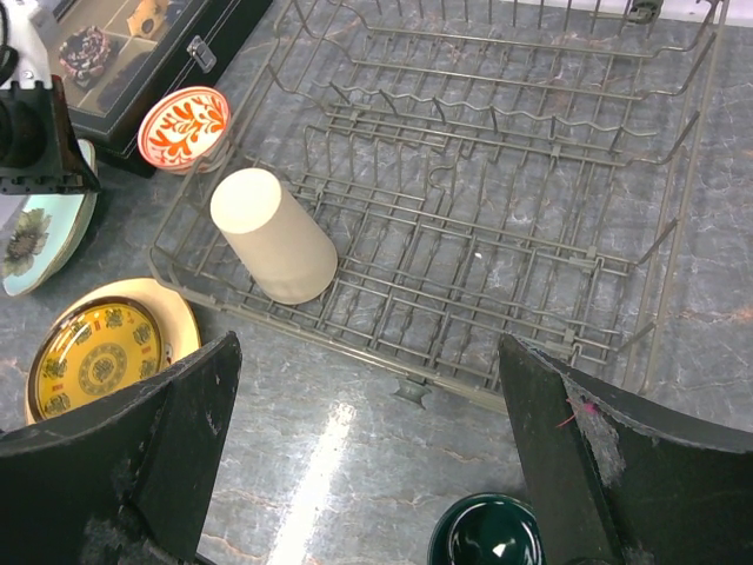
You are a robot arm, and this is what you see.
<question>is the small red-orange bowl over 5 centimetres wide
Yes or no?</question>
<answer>Yes</answer>
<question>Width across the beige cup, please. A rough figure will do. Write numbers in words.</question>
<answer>Seven centimetres</answer>
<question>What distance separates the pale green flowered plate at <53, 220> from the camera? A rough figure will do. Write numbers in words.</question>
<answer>Fifty-four centimetres</answer>
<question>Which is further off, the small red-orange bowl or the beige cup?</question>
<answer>The small red-orange bowl</answer>
